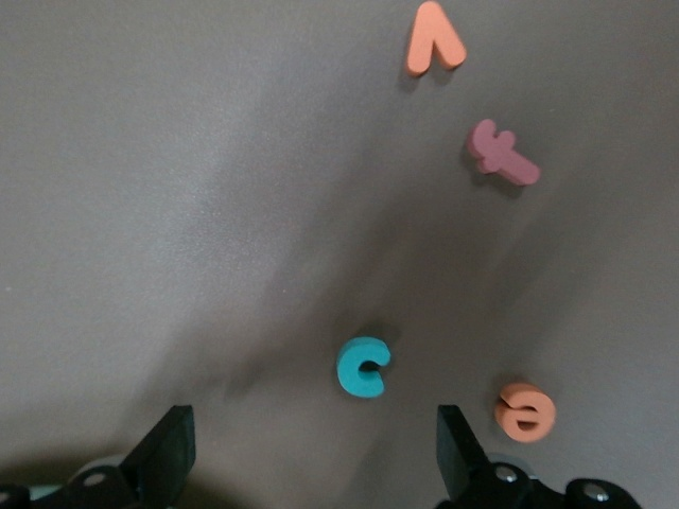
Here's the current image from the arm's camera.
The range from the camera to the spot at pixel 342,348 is 18 cm.
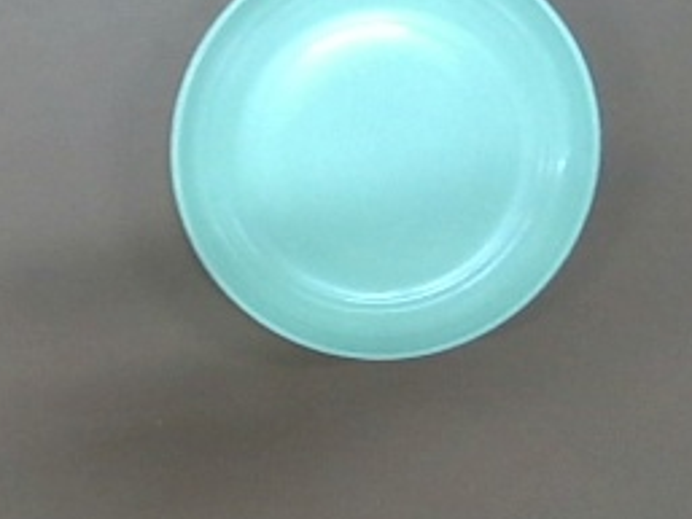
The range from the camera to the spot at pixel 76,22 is 48 cm.
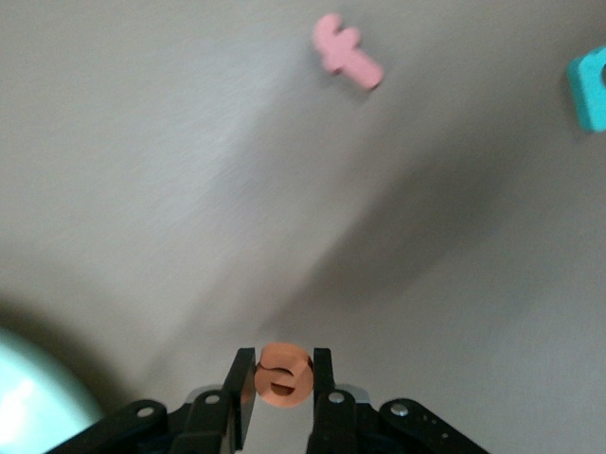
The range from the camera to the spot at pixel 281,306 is 18 cm.
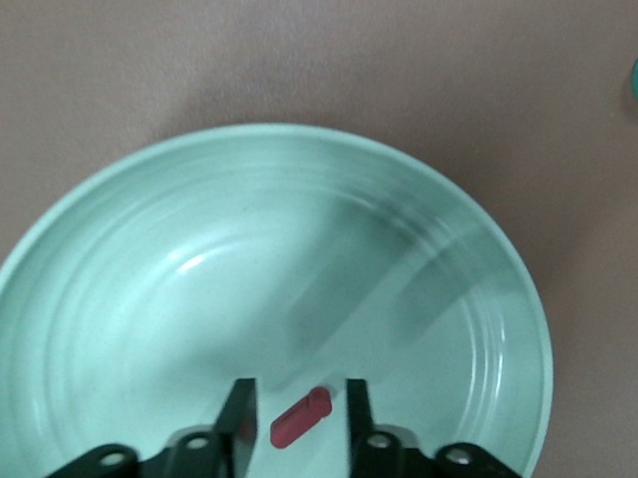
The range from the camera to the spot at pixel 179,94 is 16 cm.
